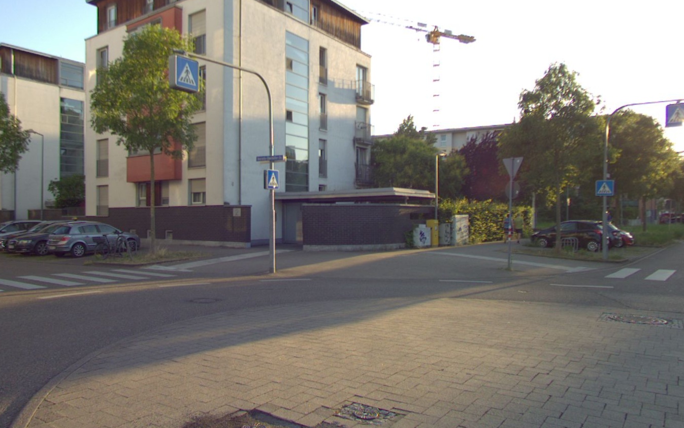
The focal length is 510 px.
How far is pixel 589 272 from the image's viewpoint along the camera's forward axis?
18.6m

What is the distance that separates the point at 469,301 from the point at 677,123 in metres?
14.2

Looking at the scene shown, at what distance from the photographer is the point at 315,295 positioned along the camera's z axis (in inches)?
453

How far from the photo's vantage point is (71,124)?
144 ft

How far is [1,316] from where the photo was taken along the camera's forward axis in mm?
8216

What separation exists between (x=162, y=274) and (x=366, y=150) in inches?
886

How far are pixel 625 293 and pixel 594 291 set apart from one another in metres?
0.65

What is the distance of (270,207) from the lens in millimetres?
26871

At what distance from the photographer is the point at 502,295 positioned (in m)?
12.2

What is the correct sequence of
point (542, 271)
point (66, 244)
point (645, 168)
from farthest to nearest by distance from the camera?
1. point (645, 168)
2. point (66, 244)
3. point (542, 271)

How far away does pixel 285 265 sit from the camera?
1779 cm

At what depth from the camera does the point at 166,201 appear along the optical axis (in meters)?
26.8

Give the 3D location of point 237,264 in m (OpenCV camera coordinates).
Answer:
(-3.79, 1.77, 18.02)

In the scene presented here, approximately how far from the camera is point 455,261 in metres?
19.3

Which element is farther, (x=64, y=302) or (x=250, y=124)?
(x=250, y=124)

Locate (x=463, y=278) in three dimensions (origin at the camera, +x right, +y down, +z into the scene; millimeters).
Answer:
(3640, 1913, 16027)

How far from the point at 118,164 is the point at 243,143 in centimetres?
892

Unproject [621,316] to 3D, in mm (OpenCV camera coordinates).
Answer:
(4665, 1681, 9206)

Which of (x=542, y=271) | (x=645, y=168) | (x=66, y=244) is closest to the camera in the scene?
(x=542, y=271)

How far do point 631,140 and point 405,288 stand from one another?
85.8 ft

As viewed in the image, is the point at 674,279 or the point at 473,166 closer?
the point at 674,279

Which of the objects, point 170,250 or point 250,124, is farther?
point 250,124

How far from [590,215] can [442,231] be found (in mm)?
55320
